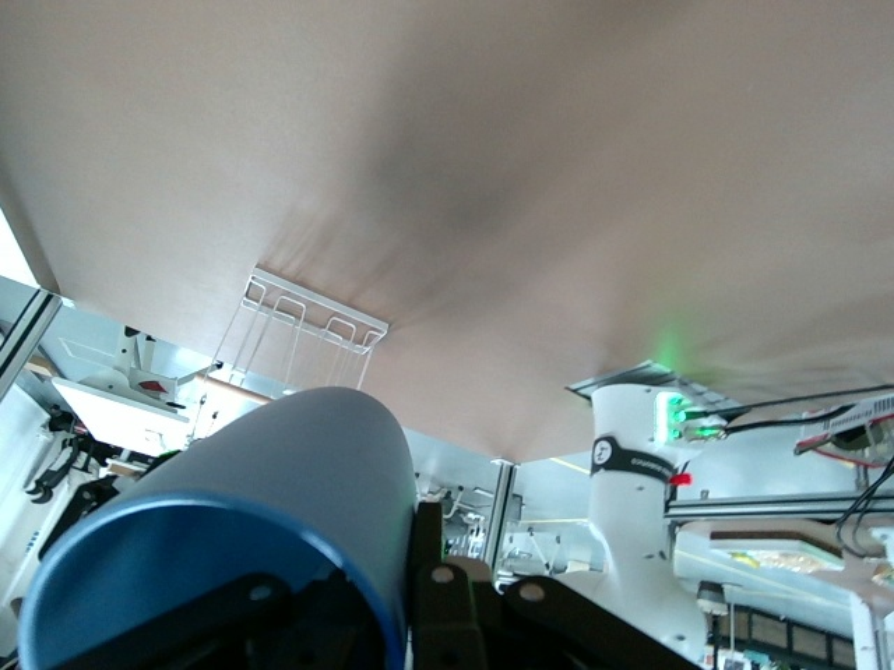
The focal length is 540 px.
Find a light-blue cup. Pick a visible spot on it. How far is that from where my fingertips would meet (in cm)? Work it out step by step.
Where the fingertips would meet: at (414, 533), depth ≈ 16.4 cm
Light-blue cup: at (302, 489), depth ≈ 11.6 cm
Forward = object depth - fingertip depth = 11.6 - 16.4 = -4.8 cm
Right of the fingertips ≈ -2.1 cm
Down from the fingertips ≈ -2.7 cm
Distance = √(forward² + right² + down²) = √((-4.8)² + (-2.1)² + (-2.7)²) = 5.9 cm
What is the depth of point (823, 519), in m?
1.416
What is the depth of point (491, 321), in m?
0.796
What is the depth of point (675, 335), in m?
0.713
